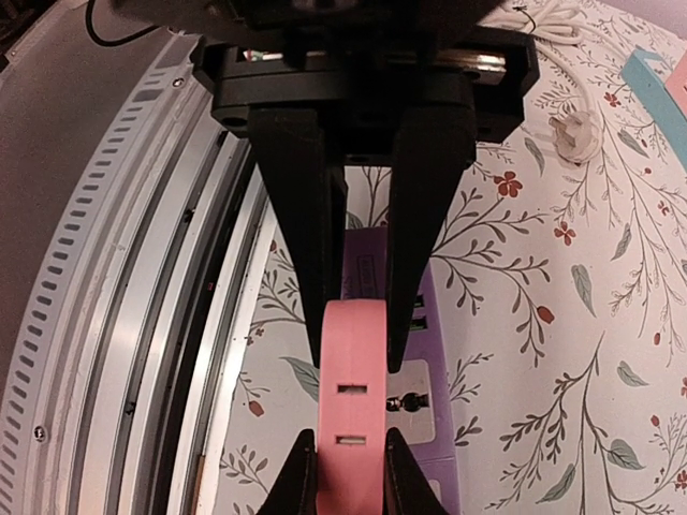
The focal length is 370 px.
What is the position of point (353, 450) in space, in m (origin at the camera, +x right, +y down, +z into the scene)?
(0.002, 0.046, 0.079)

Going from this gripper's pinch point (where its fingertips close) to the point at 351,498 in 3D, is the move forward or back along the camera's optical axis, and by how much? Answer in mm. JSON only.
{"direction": "back", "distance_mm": 19}

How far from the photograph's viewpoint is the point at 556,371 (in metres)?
0.161

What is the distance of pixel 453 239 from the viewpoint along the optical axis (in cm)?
19.4

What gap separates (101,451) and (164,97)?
260 millimetres

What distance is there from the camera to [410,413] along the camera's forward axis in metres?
0.132

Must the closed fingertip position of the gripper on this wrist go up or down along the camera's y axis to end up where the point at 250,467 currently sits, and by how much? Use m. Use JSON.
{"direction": "down", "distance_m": 0.049}

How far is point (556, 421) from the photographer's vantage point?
0.151 metres

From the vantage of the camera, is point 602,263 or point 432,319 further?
point 602,263

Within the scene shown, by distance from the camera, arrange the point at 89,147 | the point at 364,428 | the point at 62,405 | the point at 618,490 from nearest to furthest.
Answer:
1. the point at 364,428
2. the point at 618,490
3. the point at 62,405
4. the point at 89,147

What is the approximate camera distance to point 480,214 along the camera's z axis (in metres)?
0.199

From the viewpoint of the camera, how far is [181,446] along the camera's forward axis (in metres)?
0.166

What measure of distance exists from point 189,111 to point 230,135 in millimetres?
49

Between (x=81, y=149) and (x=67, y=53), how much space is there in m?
0.231

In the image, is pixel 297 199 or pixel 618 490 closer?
pixel 297 199

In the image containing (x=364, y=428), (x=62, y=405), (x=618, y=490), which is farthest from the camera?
(x=62, y=405)

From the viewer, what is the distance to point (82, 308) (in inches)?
7.33

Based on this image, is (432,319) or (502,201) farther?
(502,201)

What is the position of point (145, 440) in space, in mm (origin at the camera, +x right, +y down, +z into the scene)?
(-107, 99, 159)

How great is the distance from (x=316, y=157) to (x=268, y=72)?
2.7 cm

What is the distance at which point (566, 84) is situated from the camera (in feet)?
0.807

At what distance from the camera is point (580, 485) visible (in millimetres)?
135

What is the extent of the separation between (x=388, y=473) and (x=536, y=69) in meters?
0.111

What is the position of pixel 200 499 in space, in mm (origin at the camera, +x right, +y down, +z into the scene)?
(-75, 126, 150)

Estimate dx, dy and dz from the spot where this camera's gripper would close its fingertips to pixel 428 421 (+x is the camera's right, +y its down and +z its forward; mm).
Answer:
(31, 12, 37)

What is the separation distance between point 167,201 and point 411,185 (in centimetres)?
18.0

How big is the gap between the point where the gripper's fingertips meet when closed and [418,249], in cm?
5.7
